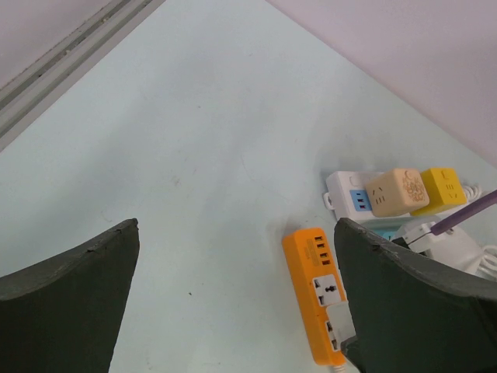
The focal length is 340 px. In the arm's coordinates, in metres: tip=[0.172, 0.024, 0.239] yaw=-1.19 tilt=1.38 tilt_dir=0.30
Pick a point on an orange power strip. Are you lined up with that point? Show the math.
Orange power strip: at (311, 262)
Going straight down, the gripper lands at: (146, 305)
Gap right in the image ≈ 0.186 m
Gap up in the image ≈ 0.058 m
Image right, in the arm's axes = (cos(yaw), sin(yaw)) = (cos(-1.19), sin(-1.19)) = (0.372, -0.928)
Image up, in the arm's axes = (-sin(yaw), cos(yaw)) = (0.928, 0.372)
Move = gap right × image right + gap up × image up = 0.186 × (0.372, -0.928) + 0.058 × (0.928, 0.372) = (0.123, -0.151) m
Goal = tip + move = (0.172, 0.024) + (0.123, -0.151) = (0.295, -0.127) m
Distance to move = √(0.123² + (-0.151)²) = 0.195 m
Lined up (within 0.02 m)? 0.195 ≥ 0.02, so no
